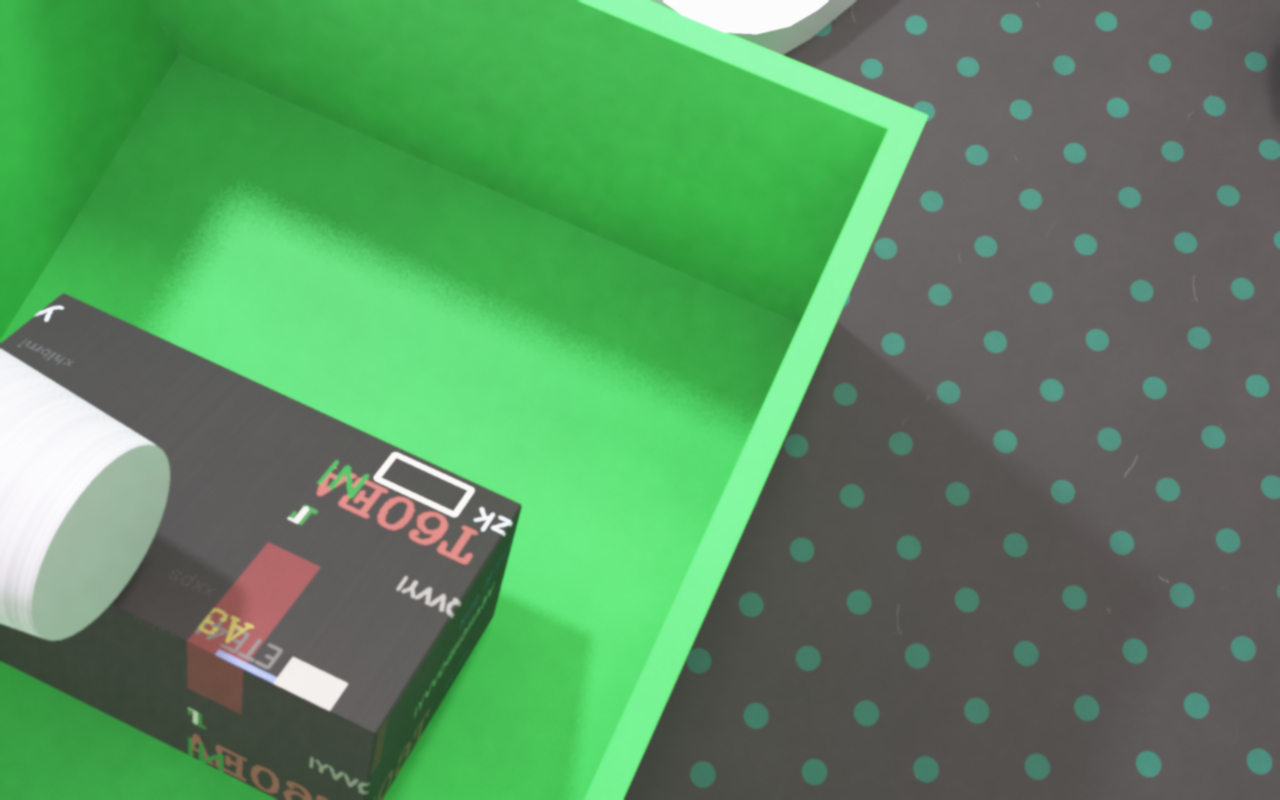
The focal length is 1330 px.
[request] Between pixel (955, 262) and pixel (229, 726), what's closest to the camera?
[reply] Should be pixel (229, 726).
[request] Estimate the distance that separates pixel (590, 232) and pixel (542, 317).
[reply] Best guess: 4.0 centimeters.
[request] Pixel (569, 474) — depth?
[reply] Approximately 50.2 centimeters.
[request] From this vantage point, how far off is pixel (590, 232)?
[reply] Estimated at 52.9 centimeters.
